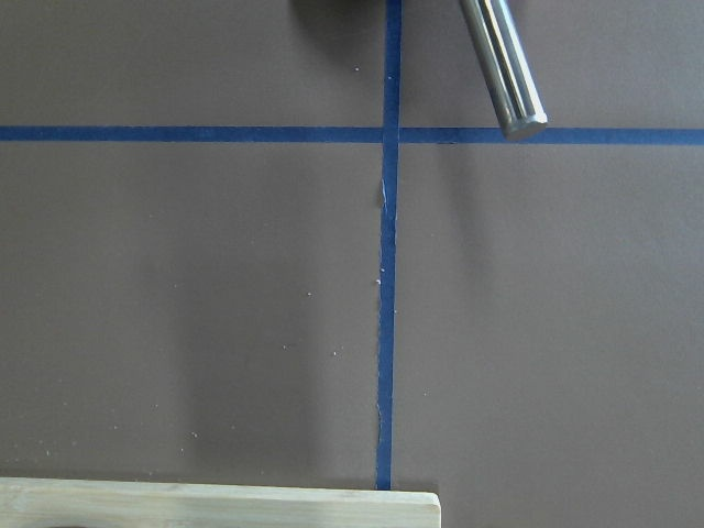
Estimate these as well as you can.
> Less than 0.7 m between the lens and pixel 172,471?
yes
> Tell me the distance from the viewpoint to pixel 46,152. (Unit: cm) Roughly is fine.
34 cm.
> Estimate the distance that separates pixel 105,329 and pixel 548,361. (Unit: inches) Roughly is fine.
My estimate is 12 in.
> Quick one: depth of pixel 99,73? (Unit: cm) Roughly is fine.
Pixel 99,73 sits about 34 cm away.
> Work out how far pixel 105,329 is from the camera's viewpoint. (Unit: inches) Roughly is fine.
Roughly 14 in from the viewpoint.
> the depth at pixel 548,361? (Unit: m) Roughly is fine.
Depth: 0.33 m.
